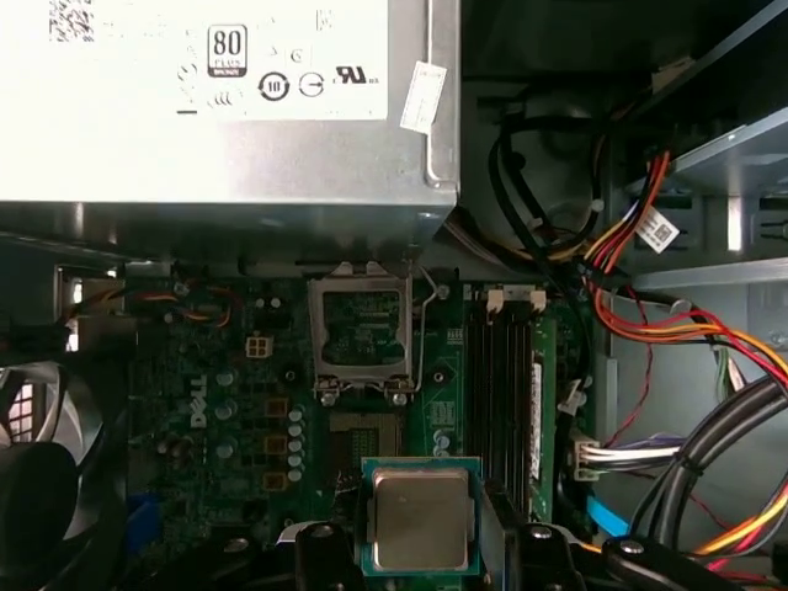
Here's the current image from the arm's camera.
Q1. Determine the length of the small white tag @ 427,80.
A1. 1.6 cm

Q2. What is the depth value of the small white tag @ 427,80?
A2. 10.8 cm

